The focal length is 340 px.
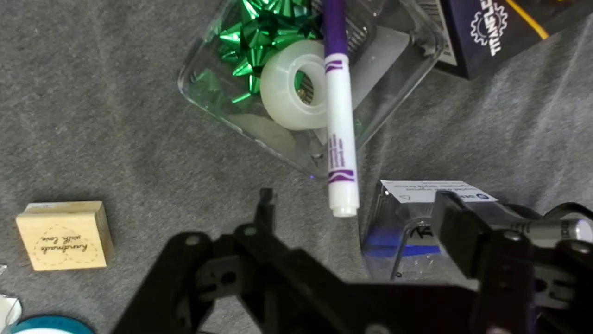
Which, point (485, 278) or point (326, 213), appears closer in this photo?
point (485, 278)

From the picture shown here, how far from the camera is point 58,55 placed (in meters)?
0.219

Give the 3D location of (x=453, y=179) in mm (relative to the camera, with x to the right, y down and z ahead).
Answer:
(143, 9, 309)

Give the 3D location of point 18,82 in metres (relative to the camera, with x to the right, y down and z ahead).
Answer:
(-0.182, -0.056, 0.222)

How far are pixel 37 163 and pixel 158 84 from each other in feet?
0.356

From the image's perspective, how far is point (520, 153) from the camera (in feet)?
1.007

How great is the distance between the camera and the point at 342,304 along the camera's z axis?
7.6 centimetres

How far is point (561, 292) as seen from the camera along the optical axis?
0.113m

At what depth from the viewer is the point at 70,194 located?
0.262 metres

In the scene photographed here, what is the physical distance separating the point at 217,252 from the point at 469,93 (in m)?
0.246

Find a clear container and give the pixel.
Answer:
(247, 121)

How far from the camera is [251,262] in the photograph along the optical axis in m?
0.107

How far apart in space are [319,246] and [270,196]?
18.6cm

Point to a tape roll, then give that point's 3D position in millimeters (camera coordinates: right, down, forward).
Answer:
[278, 95], at (-11, -45, 208)

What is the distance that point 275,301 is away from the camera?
9.9cm

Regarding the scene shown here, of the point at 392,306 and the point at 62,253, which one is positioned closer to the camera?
the point at 392,306

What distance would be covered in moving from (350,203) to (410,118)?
0.436 ft

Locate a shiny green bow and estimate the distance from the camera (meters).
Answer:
[255,44], 0.209 meters

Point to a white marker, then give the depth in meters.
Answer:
(340, 125), 0.185 meters

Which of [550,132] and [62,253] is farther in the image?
[550,132]

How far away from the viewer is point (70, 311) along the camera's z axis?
1.022 ft
